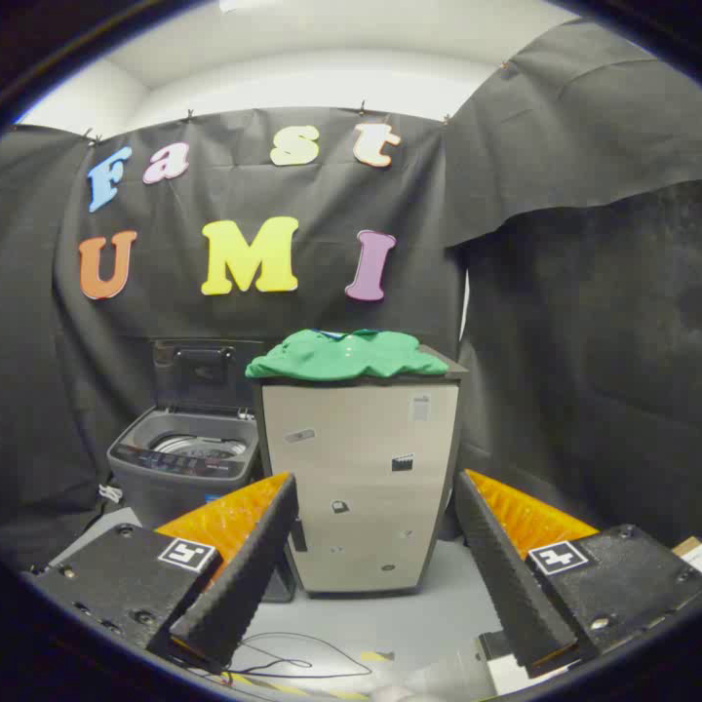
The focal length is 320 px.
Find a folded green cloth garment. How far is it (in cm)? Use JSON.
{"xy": [346, 355], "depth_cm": 60.1}
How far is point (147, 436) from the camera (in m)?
0.672
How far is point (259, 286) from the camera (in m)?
1.042
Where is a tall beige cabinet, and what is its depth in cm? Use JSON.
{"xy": [362, 487], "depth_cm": 62.3}
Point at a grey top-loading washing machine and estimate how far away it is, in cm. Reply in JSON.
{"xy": [186, 468], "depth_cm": 54.3}
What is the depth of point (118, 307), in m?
0.931
